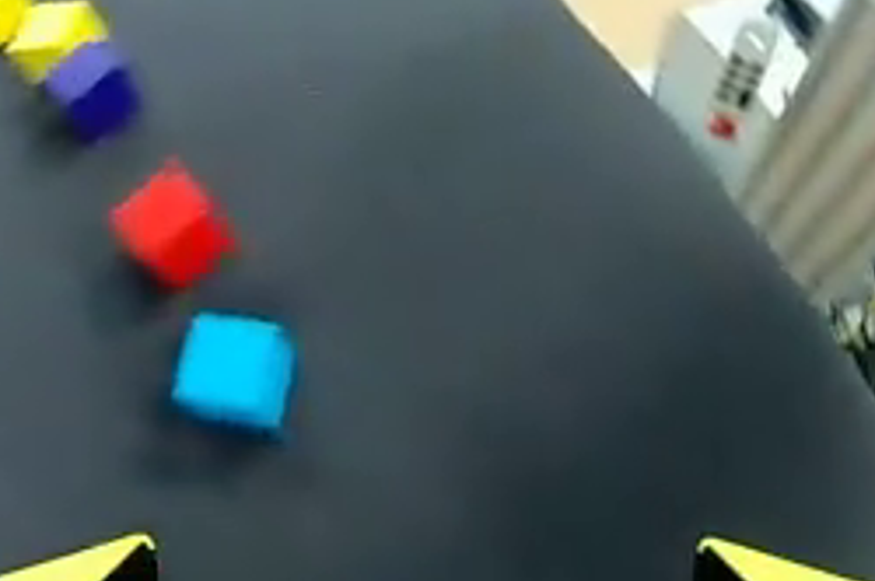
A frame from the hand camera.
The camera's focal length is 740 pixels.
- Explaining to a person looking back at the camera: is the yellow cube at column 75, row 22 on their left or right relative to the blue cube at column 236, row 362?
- Right
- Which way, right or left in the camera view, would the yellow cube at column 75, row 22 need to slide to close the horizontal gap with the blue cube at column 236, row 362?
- Right
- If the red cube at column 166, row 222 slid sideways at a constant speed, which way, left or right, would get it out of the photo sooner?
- Left
